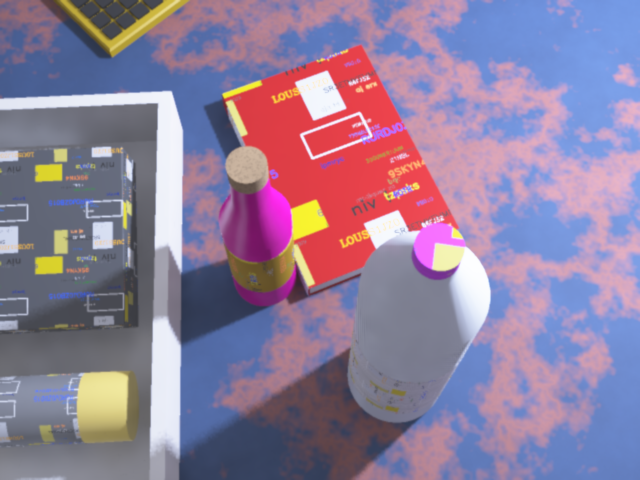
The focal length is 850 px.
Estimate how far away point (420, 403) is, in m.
0.702
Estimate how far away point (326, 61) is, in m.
0.892
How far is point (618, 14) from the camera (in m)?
0.943
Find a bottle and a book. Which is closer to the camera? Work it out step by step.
Bottle: pixel (257, 231), depth: about 66.6 cm
Book: pixel (337, 163), depth: about 84.6 cm
Depths: 66.6 < 84.6
Answer: bottle
